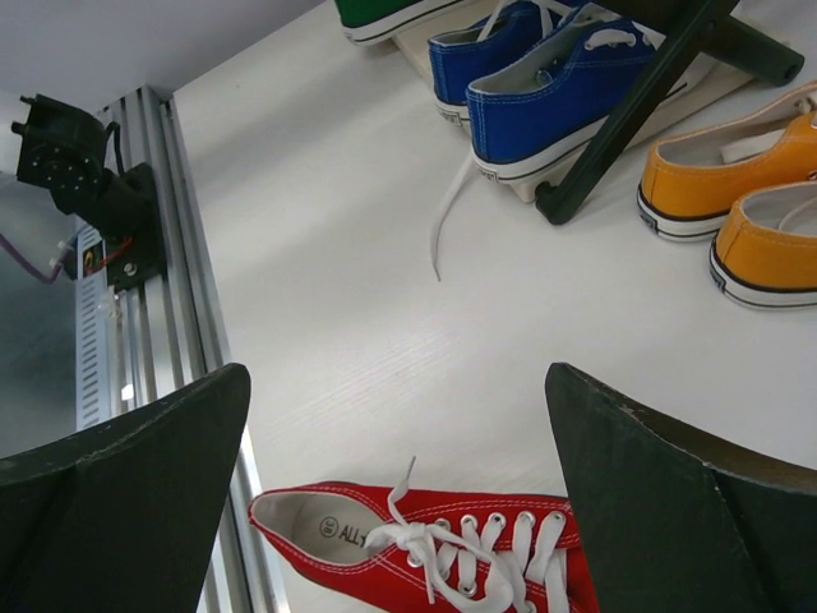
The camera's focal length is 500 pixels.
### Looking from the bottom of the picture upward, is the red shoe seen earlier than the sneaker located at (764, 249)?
Yes.

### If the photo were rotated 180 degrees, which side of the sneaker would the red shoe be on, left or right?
Right.

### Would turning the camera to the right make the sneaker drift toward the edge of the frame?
No.

